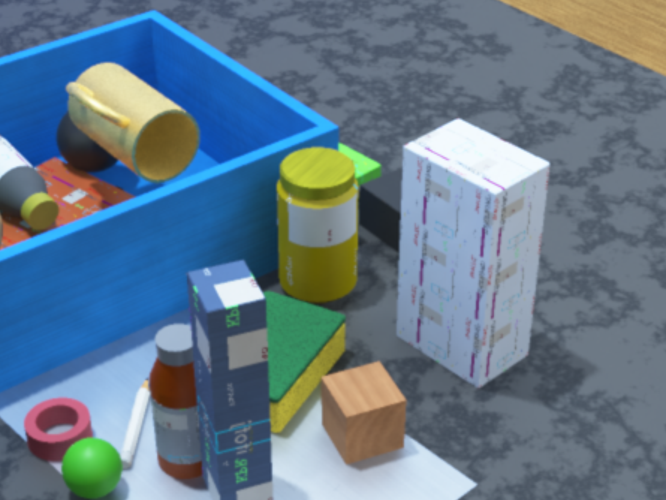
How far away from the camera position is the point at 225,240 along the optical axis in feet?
3.62

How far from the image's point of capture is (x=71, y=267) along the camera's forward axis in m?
1.01

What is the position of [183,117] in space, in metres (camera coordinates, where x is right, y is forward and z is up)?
(-0.131, 1.143, 0.116)

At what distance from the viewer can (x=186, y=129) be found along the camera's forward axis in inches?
45.31

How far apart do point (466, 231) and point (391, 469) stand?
0.601ft

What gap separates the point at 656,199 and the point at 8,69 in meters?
0.63

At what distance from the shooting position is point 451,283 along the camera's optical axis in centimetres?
100.0

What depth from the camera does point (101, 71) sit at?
3.821 ft

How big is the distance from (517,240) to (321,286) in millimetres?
200

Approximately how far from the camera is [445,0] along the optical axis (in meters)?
1.62

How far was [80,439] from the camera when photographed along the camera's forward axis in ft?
3.15

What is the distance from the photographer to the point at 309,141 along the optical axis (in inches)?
43.72

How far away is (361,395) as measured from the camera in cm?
95.0

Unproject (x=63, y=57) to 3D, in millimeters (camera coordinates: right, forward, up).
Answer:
(-261, 1261, 186)

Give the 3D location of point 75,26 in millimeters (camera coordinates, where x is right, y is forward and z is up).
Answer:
(-308, 1562, 268)
